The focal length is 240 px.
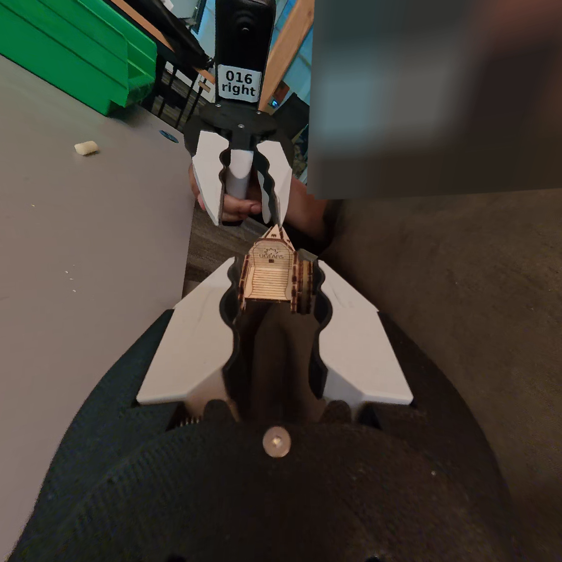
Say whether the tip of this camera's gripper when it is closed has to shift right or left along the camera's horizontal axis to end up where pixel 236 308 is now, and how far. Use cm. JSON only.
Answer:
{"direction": "left", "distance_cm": 2.0}

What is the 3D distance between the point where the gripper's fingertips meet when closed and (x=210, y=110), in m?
0.175

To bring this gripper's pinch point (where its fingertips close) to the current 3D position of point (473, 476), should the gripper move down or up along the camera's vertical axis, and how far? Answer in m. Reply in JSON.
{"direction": "down", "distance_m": 0.055}

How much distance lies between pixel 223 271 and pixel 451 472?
0.102 m

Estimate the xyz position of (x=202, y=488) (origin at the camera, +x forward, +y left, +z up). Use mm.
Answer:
(44, 15, -38)

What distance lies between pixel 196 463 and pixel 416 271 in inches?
7.85

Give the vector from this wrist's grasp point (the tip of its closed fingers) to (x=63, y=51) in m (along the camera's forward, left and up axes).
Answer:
(0.134, 0.264, 0.264)

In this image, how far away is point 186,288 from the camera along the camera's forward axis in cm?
21.6

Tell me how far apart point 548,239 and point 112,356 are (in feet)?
0.895

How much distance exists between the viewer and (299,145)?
3.864 m

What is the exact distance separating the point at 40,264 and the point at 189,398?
6.17 inches

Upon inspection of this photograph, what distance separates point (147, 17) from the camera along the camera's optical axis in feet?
3.610

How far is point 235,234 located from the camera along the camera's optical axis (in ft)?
4.407

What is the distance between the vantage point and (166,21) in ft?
3.549

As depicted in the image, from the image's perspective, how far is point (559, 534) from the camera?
4.25 inches

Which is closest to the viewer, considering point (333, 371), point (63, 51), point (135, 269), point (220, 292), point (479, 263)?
point (333, 371)

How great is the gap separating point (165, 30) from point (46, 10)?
1.271m

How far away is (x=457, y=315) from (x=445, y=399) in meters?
0.126

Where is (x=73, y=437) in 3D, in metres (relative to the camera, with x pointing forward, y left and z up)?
(0.054, 0.047, -0.036)

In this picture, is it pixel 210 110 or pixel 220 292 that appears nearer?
pixel 220 292

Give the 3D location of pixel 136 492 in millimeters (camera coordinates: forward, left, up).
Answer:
(43, 26, -39)

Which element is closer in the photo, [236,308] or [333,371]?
[333,371]

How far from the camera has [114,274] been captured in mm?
173

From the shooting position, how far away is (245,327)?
26.0 centimetres

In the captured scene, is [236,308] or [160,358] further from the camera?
[236,308]

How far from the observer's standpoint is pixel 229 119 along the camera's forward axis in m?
0.220

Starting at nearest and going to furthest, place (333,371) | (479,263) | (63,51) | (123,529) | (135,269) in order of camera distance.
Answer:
1. (123,529)
2. (333,371)
3. (479,263)
4. (135,269)
5. (63,51)
